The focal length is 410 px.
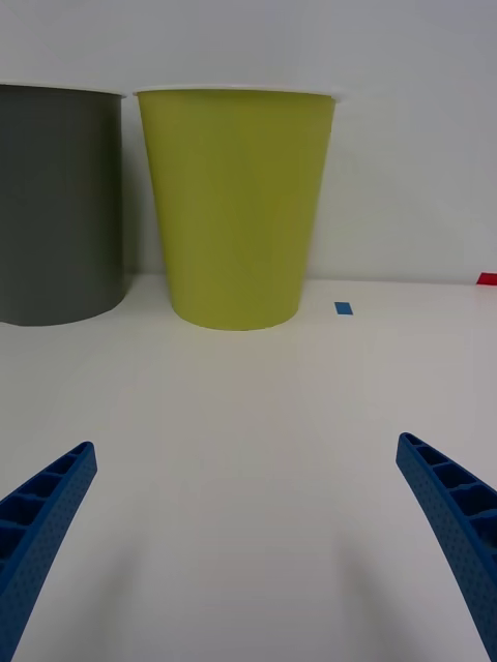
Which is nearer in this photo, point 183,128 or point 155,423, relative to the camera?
point 155,423

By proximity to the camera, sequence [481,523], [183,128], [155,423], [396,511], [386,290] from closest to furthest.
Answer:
1. [481,523]
2. [396,511]
3. [155,423]
4. [183,128]
5. [386,290]

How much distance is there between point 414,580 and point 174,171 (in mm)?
357

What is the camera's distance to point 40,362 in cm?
37.6

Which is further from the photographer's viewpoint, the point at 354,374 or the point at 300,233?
the point at 300,233

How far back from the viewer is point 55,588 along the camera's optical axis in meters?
0.20

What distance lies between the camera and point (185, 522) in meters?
0.23

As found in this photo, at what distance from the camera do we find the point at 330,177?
533 millimetres

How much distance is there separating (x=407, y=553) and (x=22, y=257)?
40.9 cm

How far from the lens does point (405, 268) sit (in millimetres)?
595

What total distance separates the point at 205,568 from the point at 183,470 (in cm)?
6.9

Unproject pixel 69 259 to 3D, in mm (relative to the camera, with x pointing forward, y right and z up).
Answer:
(419, -183, 76)

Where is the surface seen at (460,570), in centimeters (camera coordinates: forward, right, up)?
(10.6, 5.6, -6.3)

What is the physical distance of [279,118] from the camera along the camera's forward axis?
33.9cm

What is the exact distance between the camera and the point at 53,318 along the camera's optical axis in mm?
440

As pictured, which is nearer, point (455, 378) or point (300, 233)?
point (455, 378)

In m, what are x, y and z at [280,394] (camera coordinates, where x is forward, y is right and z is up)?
(0.342, 0.028, -0.053)

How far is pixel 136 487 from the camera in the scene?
0.25 metres

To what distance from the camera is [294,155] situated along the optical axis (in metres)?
0.36

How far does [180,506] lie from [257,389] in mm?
131

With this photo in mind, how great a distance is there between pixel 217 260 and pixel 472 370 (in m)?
0.27

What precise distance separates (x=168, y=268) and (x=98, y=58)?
0.26 m

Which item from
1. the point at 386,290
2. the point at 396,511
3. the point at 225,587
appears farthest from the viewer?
the point at 386,290
